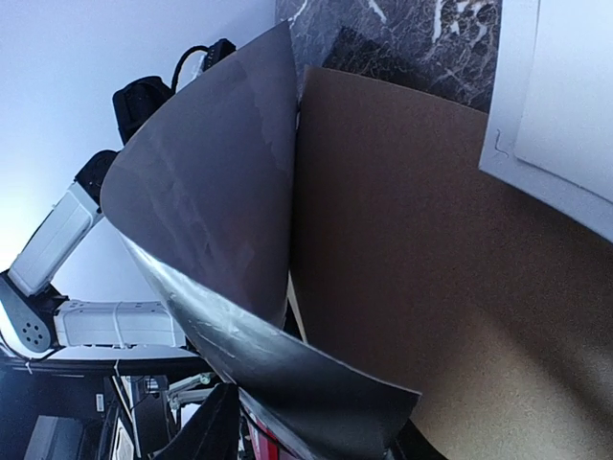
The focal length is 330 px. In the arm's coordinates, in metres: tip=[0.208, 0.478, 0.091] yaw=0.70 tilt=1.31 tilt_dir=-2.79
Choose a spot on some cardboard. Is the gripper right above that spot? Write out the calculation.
Cardboard: pixel (454, 287)
Where the gripper would land: (299, 397)
Gap right in the image ≈ -0.022 m, after correcting for the viewing angle (in raw pixels, the point is right of the landing spot)
Gap up in the image ≈ 0.022 m
Image right, in the arm's axes = (cos(yaw), sin(yaw)) = (cos(0.70), sin(0.70)) = (0.765, 0.644)
Image up, in the arm's axes = (-sin(yaw), cos(yaw)) = (-0.644, 0.765)
Move = gap right × image right + gap up × image up = -0.022 × (0.765, 0.644) + 0.022 × (-0.644, 0.765) = (-0.031, 0.003) m
Target = tip + move = (0.208, 0.478) + (-0.031, 0.003) = (0.177, 0.481) m
Length of the move = √((-0.031)² + 0.003²) = 0.031 m
Lined up (within 0.02 m)? 0.031 ≥ 0.02, so no
